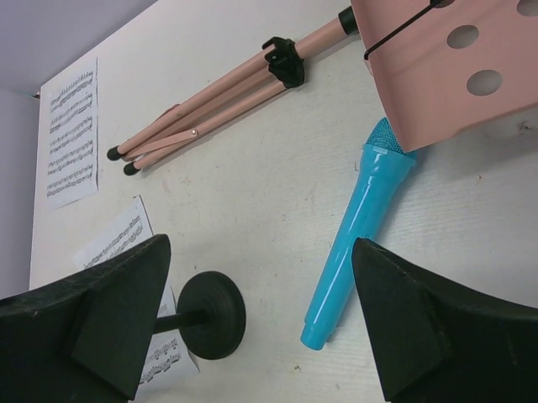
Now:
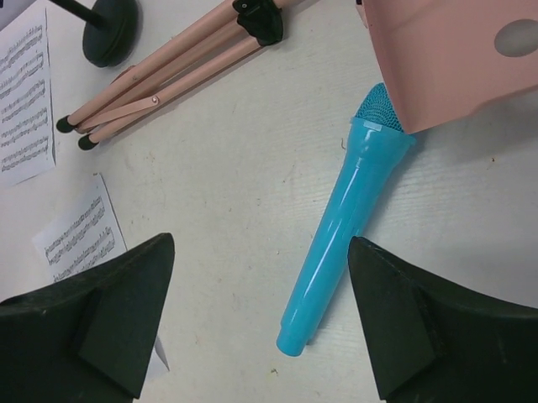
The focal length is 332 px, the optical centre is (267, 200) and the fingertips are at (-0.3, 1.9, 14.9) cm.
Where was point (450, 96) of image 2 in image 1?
[437, 125]
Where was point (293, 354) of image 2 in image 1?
[316, 348]
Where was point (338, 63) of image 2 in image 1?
[351, 101]
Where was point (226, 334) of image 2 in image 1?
[254, 336]
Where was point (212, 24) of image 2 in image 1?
[246, 72]
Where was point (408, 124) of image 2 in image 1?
[406, 147]
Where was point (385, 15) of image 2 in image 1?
[387, 68]
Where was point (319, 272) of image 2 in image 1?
[338, 277]
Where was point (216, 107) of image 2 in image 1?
[246, 138]
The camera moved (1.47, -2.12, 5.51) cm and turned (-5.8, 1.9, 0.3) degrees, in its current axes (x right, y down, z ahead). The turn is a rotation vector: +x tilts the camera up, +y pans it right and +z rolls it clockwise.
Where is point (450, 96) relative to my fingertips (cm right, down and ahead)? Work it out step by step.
Match in image 1: (437, 125)
Lens distortion: small
With the camera's turn undone = (437, 125) rotated by (5.8, -1.9, -0.3) degrees = (427, 89)
Disparity in x = 427 - 450 = -23 px
Pixels from centre = 427 - 267 = 160 px
Depth = (focal length * move right - pixels from centre * move ahead) / disparity = (332 * 1.47 - 160 * 5.51) / (-23) = (488.04 - 881.6) / (-23) = -393.56 / (-23) = 17.1 cm
Right of the camera ≈ 9.6 cm
Down from the camera ≈ -5.4 cm
From the fingertips = (right, down, depth) - fingertips = (9.6, -5.4, 17.1) - (-0.3, 1.9, 14.9) = (9.9, -7.3, 2.2) cm
Would closing now pinch that exact spot? no
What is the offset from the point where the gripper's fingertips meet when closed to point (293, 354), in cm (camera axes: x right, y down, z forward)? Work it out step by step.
Match in image 1: (316, 348)
Lens distortion: small
With the camera's turn undone = (316, 348) rotated by (5.8, -1.9, -0.3) degrees = (304, 309)
Disparity in y = 309 - 354 = -45 px
Pixels from centre = 309 - 200 = 109 px
Depth = (focal length * move down - pixels from centre * move ahead) / disparity = (332 * (-2.12) - 109 * 5.51) / (-45) = (-703.84 - 600.59) / (-45) = -1304.43 / (-45) = 29.0 cm
Right of the camera ≈ 2.3 cm
Down from the camera ≈ 13.6 cm
From the fingertips = (right, down, depth) - fingertips = (2.3, 13.6, 29.0) - (-0.3, 1.9, 14.9) = (2.6, 11.7, 14.1) cm
Would closing now pinch that exact spot? no
